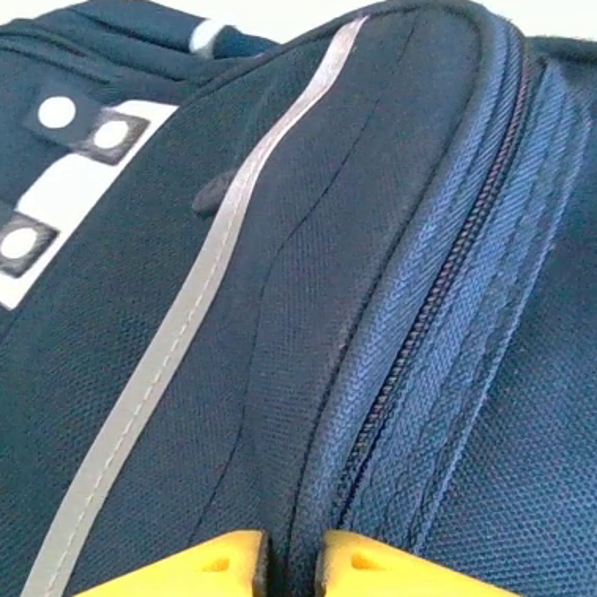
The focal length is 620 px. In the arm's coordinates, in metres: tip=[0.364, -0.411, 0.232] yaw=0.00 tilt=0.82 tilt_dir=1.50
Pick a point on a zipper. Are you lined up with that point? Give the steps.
Zipper: pixel (496, 175)
Where the gripper would land if it went straight down: (288, 557)
Gap right in the picture ≈ 0.036 m
Gap up in the picture ≈ 0.061 m
Picture right, in the arm's axes = (cos(yaw), sin(yaw)) = (cos(0.00), sin(0.00)) = (1.000, 0.000)
Picture up, in the arm's axes = (-sin(yaw), cos(yaw)) = (0.000, 1.000)
Move = gap right * picture right + gap up * picture up = 0.036 * (1.000, 0.000) + 0.061 * (0.000, 1.000) = (0.036, 0.061) m
Target = tip + move = (0.364, -0.411) + (0.036, 0.061) = (0.400, -0.350) m
Length of the move = sqrt(0.036^2 + 0.061^2) = 0.071 m
Lined up (within 0.02 m)? 0.071 >= 0.02, so no
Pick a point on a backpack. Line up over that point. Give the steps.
Backpack: pixel (419, 348)
Where the gripper would land if it went straight down: (288, 557)
Gap right in the picture ≈ 0.020 m
Gap up in the picture ≈ 0.030 m
Picture right, in the arm's axes = (cos(yaw), sin(yaw)) = (cos(0.00), sin(0.00)) = (1.000, 0.000)
Picture up, in the arm's axes = (-sin(yaw), cos(yaw)) = (0.000, 1.000)
Move = gap right * picture right + gap up * picture up = 0.020 * (1.000, 0.000) + 0.030 * (0.000, 1.000) = (0.020, 0.030) m
Target = tip + move = (0.364, -0.411) + (0.020, 0.030) = (0.384, -0.381) m
Length of the move = sqrt(0.020^2 + 0.030^2) = 0.036 m
Lined up before the move (within 0.02 m)? 0.036 >= 0.02, so no
